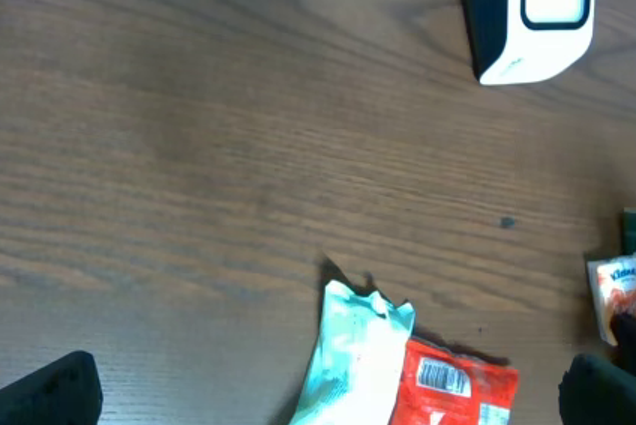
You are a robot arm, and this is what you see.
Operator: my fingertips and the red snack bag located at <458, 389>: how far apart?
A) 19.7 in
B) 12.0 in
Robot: B) 12.0 in
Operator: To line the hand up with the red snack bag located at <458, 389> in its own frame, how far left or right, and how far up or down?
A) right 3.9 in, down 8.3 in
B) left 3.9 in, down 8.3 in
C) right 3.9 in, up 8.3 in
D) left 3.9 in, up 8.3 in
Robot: A) right 3.9 in, down 8.3 in
